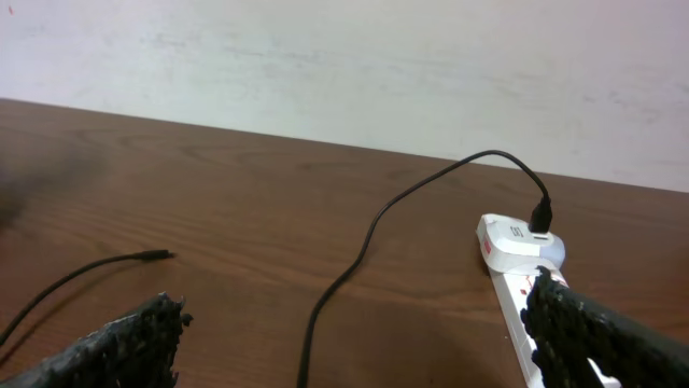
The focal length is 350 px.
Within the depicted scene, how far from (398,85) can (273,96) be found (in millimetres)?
208

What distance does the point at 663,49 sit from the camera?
0.476 meters

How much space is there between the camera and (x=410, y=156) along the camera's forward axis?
59.1 cm

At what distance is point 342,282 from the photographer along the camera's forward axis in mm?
333

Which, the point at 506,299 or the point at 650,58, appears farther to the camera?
the point at 650,58

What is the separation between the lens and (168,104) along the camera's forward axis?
0.627 meters

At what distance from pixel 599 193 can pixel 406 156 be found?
0.981 ft

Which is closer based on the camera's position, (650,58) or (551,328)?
(551,328)

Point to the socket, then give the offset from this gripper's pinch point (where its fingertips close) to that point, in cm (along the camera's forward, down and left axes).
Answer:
(515, 243), offset (22.2, 1.1, -15.9)

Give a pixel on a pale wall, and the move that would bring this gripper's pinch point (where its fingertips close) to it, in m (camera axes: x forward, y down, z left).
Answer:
[345, 54], offset (0.442, -0.247, -0.006)

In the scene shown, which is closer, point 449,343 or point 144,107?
point 449,343

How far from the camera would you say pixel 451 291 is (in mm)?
332

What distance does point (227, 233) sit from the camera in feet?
1.262

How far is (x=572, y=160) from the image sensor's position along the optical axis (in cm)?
55.8

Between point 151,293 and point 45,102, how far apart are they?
60.7 cm

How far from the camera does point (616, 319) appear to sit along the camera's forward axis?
2.79 inches

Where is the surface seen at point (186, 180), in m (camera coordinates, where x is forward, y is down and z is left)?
(0.474, -0.016, 0.210)

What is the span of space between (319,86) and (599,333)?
543 millimetres

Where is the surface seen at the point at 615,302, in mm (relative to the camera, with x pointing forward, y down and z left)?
(337, 107, -267)
